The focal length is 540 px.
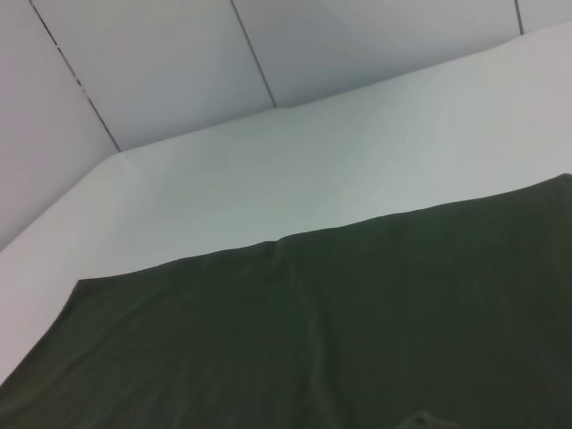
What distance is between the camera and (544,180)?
454 mm

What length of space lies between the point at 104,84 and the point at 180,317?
2.195 feet

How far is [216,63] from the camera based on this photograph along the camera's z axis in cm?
91.3

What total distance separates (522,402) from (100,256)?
0.538 meters

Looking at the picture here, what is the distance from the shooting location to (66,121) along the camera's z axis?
1013 mm

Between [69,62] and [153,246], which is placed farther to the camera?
[69,62]

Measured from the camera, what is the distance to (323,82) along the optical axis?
0.873 meters

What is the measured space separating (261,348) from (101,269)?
12.46 inches

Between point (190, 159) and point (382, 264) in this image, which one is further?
point (190, 159)

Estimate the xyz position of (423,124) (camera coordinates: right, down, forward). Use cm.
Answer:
(15.6, -10.9, 64.3)

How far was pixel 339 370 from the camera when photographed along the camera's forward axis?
36.2 centimetres

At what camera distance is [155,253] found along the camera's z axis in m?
0.631

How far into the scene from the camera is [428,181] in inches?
20.67

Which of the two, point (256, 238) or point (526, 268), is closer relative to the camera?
point (526, 268)

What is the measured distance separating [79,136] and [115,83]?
0.125 metres

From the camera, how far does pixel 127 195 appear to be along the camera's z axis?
851 mm

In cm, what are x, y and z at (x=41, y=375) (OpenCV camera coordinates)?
(-22.8, 14.6, 50.1)
